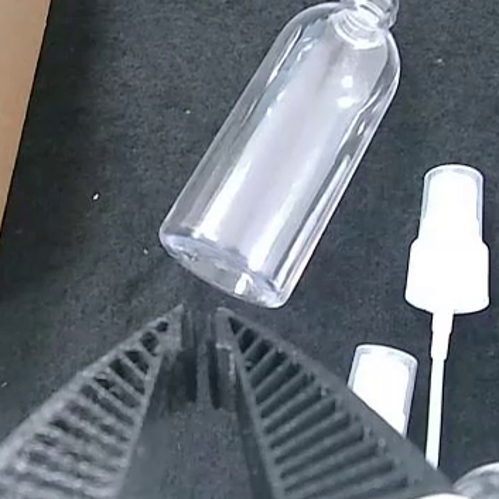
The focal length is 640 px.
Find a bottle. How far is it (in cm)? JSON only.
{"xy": [248, 219], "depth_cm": 18.3}
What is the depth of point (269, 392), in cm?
11.1
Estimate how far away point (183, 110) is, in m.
0.24
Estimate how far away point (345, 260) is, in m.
0.21
